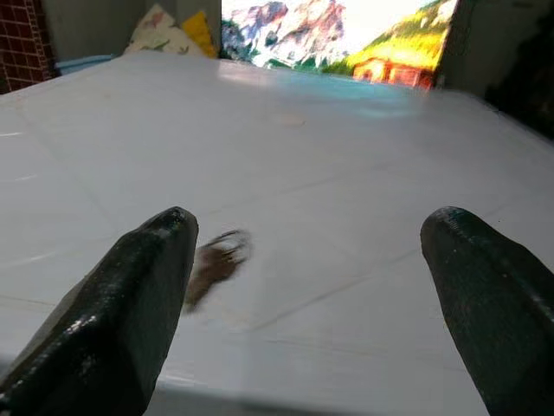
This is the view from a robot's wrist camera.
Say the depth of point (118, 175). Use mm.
approx. 313 mm
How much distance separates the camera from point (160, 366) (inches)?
approx. 3.0 in
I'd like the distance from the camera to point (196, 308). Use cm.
approx. 19.2 cm
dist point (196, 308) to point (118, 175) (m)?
approx. 0.177 m
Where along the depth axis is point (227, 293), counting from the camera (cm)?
approx. 20.3 cm
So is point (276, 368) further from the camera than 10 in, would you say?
no
